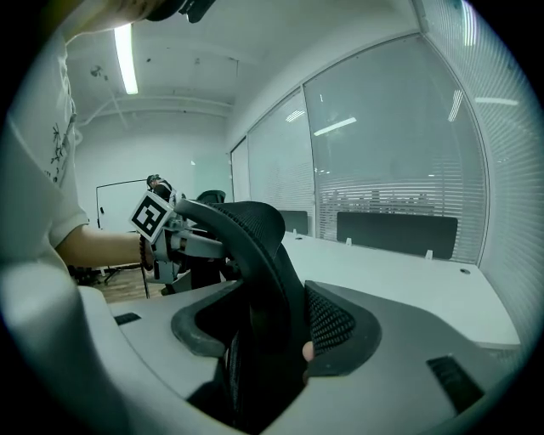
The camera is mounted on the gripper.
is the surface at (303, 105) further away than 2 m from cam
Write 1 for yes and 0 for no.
0
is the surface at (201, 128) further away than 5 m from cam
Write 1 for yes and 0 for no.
0
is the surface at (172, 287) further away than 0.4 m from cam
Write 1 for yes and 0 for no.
1
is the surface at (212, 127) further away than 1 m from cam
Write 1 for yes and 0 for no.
1
